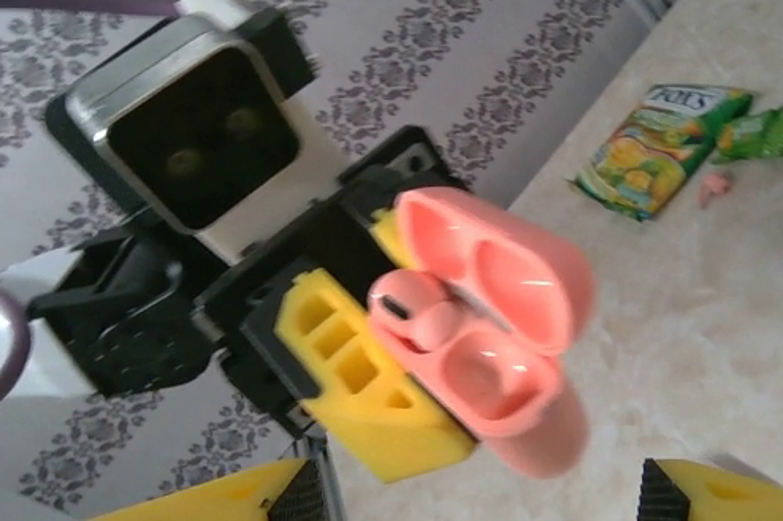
[INFO] the green packet at (x=666, y=136) est. width: 0.148 m
[INFO] the pink earbud at (x=412, y=304) est. width: 0.021 m
[INFO] d(the green packet at (x=666, y=136), the salmon-pink charging case at (x=498, y=376)): 0.488 m
